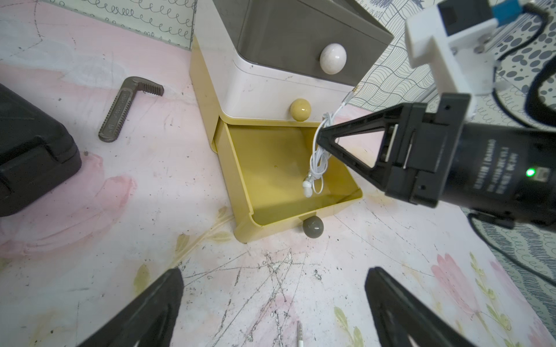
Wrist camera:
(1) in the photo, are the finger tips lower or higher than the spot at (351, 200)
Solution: Lower.
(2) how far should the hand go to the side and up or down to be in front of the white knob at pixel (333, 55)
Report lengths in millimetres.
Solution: Right 63 mm, up 95 mm.
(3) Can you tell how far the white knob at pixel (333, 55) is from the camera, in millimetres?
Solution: About 209 mm.
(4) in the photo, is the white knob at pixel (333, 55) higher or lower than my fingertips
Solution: Higher.
